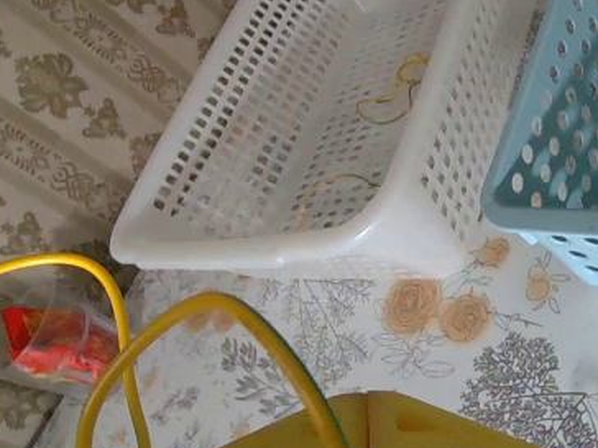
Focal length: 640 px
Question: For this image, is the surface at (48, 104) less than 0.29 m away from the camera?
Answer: No.

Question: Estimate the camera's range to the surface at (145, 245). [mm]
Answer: 405 mm.

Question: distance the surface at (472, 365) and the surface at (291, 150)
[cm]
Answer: 26.9 cm.

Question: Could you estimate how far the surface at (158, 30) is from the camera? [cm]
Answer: 71.6 cm.

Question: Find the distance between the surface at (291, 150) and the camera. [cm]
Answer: 53.6 cm.

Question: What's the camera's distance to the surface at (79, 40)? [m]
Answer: 0.672 m.

